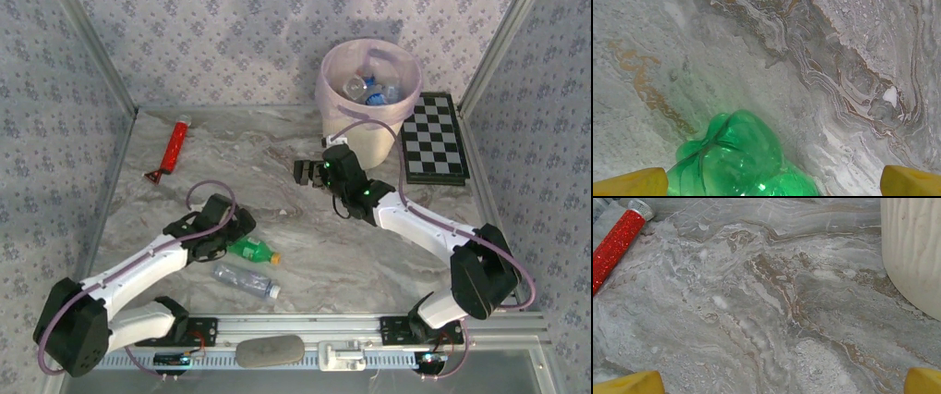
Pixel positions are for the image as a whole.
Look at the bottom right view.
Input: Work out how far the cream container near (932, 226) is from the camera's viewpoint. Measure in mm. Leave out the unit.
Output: 170
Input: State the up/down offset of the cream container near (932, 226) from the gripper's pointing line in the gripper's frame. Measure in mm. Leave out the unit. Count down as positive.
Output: -39
